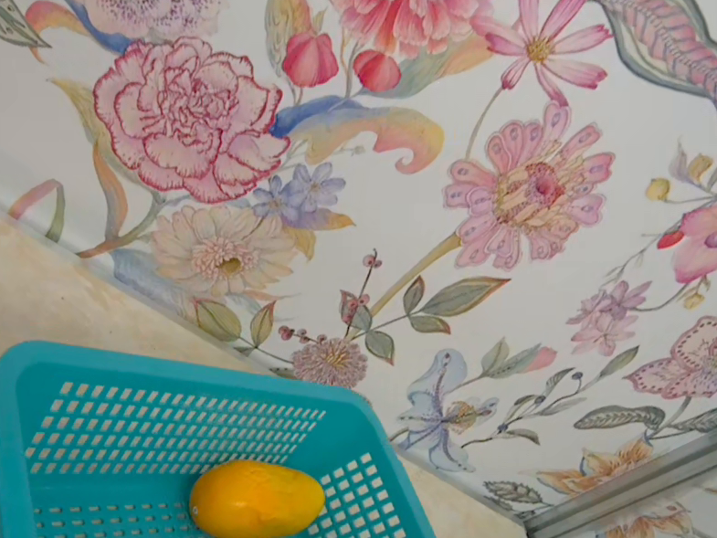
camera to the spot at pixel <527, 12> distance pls 51 centimetres
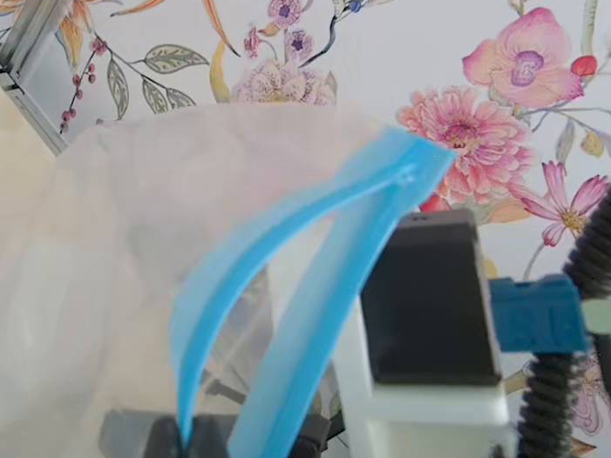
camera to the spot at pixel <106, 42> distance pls 71 centimetres
